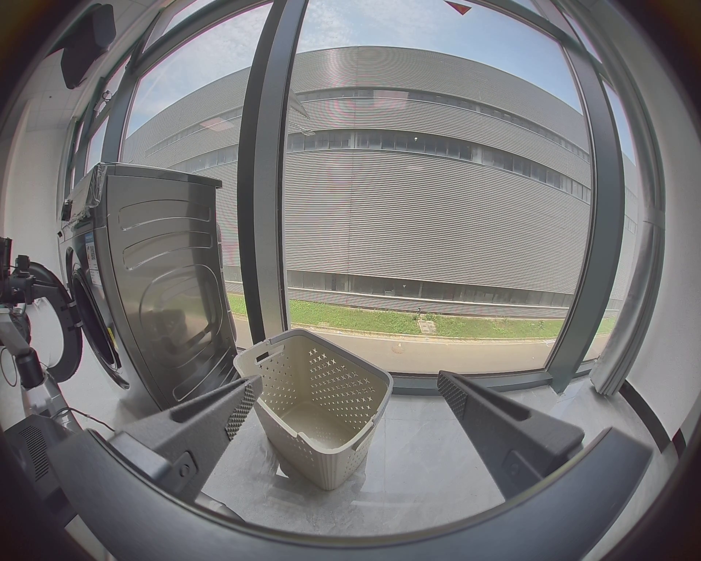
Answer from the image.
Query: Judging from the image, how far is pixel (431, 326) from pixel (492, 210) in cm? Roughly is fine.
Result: ~52 centimeters
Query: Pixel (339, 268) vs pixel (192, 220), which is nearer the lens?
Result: Pixel (192, 220)
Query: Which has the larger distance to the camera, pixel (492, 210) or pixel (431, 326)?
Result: Pixel (431, 326)
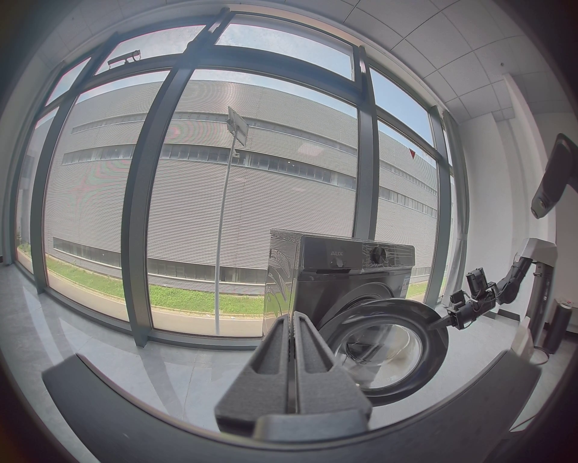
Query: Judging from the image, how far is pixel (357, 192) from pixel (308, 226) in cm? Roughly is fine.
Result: ~50 centimeters
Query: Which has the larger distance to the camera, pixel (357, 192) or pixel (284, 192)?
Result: Pixel (357, 192)
